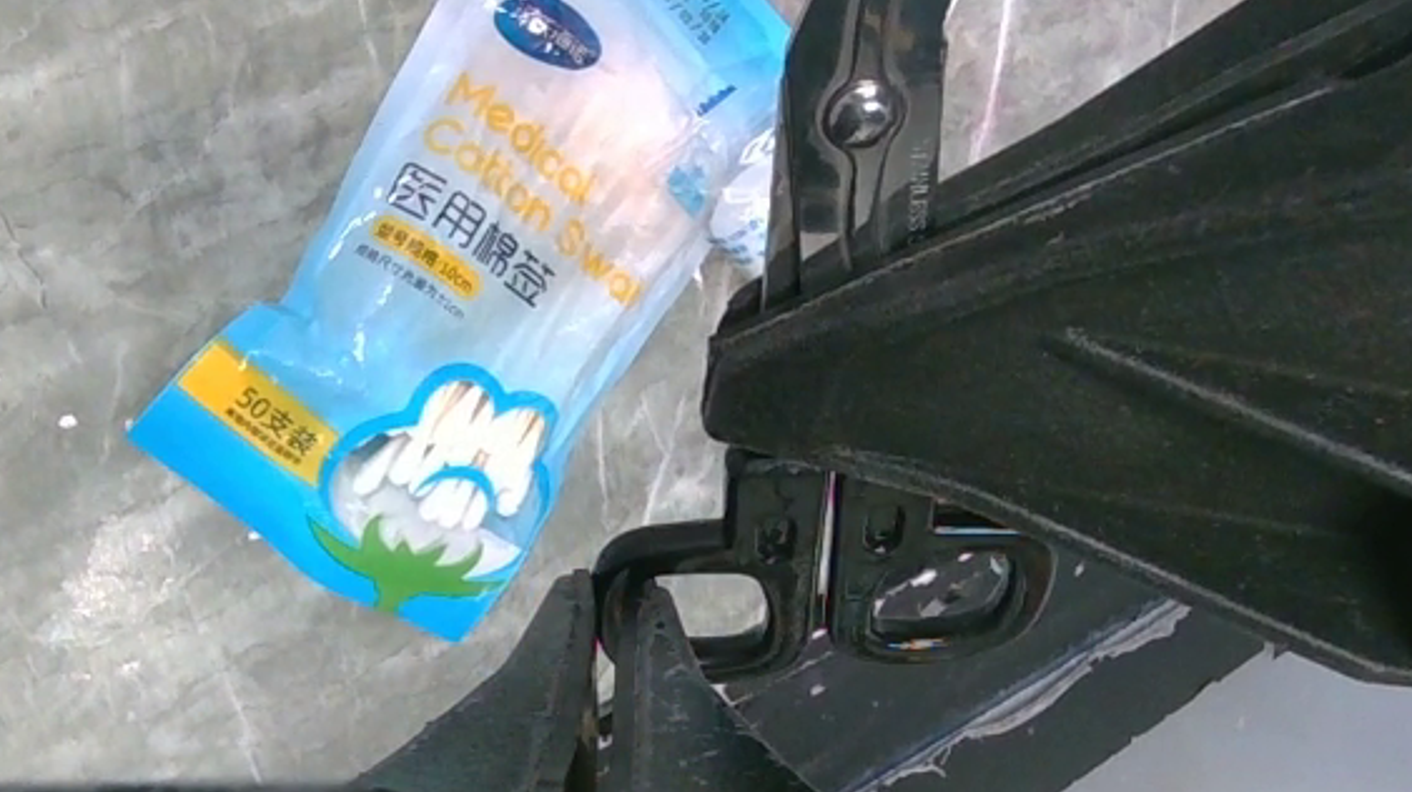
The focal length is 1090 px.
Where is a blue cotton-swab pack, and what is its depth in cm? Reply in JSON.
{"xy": [460, 297], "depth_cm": 23.2}
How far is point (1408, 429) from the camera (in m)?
0.098
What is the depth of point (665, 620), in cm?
12.3
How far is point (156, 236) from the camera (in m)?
0.216
